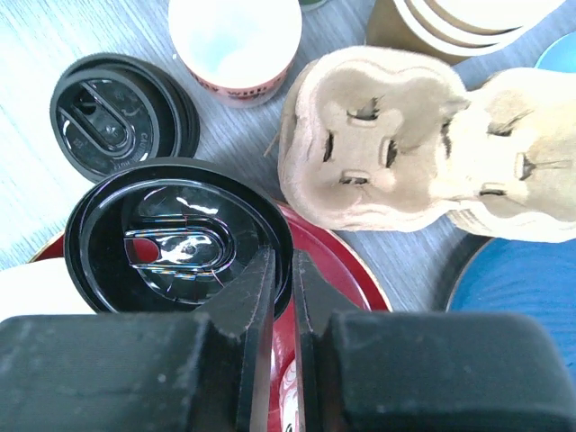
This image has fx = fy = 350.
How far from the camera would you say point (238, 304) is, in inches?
3.4 in

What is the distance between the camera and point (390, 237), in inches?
11.1 in

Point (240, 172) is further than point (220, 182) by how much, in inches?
5.8 in

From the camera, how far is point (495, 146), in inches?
10.1 in

